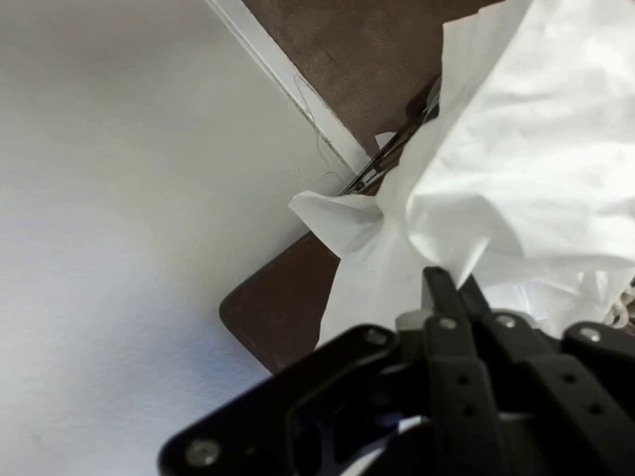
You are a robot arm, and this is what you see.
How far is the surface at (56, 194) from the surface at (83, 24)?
~14.5 in.
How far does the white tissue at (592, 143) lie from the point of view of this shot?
~6.1 in.
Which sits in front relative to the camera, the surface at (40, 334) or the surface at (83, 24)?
The surface at (40, 334).
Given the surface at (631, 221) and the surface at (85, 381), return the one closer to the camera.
The surface at (631, 221).
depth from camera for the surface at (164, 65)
~41.4 in.
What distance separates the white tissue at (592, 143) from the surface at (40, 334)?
~28.5 in.
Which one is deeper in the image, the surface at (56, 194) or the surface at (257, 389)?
The surface at (56, 194).
